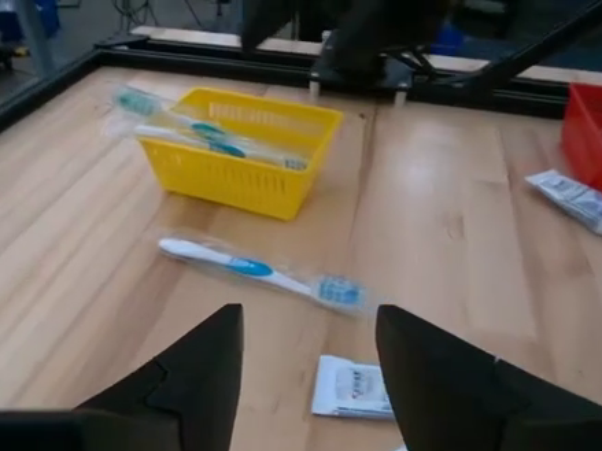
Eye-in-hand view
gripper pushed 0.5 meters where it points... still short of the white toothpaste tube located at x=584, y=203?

no

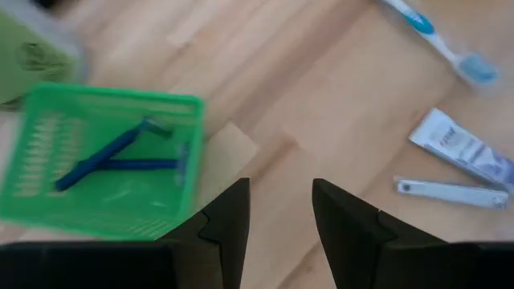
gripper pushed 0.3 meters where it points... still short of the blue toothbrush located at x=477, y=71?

no

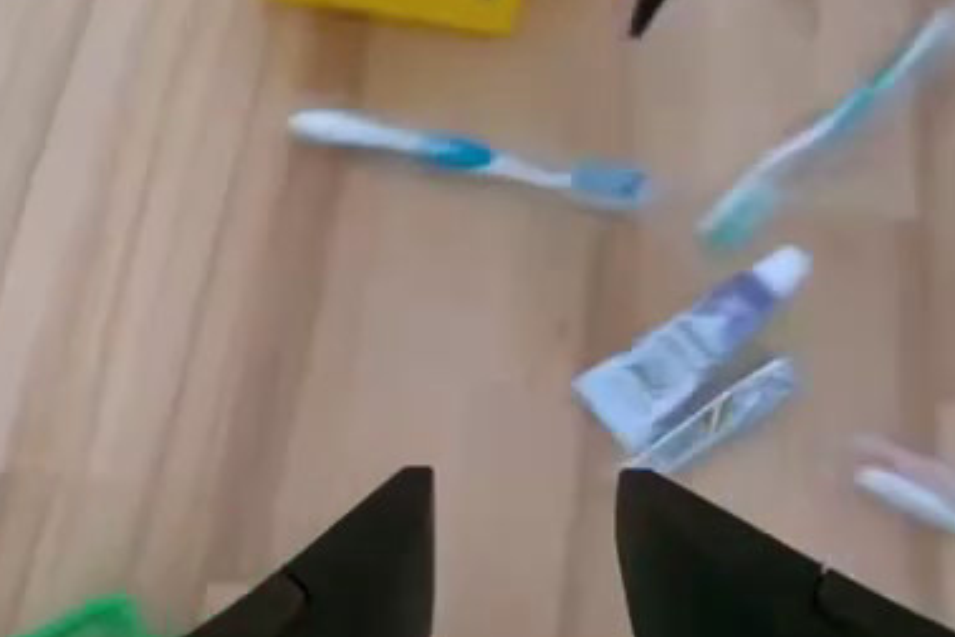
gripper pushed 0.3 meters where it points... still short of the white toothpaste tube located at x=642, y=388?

no

